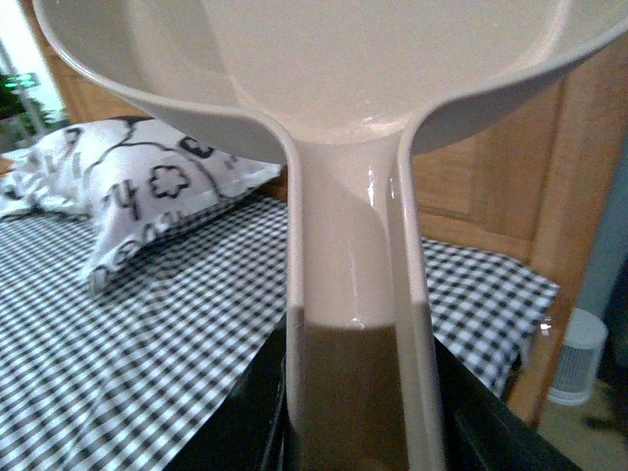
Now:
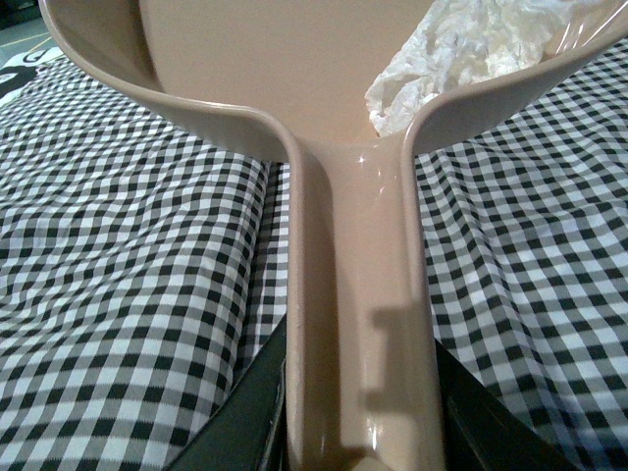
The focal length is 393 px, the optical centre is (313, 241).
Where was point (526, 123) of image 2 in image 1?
hidden
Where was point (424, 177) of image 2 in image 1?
hidden
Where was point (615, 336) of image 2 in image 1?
hidden
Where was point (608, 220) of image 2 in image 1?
hidden
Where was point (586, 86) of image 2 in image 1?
hidden
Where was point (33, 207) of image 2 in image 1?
out of view
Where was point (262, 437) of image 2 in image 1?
on the gripper
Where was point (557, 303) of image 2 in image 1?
hidden
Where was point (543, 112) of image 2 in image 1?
hidden
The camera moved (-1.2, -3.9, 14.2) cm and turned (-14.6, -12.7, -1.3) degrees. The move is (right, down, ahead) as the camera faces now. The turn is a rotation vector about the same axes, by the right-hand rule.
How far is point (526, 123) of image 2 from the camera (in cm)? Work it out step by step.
Same point in image 1: hidden, so can't triangulate
Depth ≈ 47.1 cm
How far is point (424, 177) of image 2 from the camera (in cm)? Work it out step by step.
Same point in image 1: hidden, so can't triangulate
Depth ≈ 43.3 cm
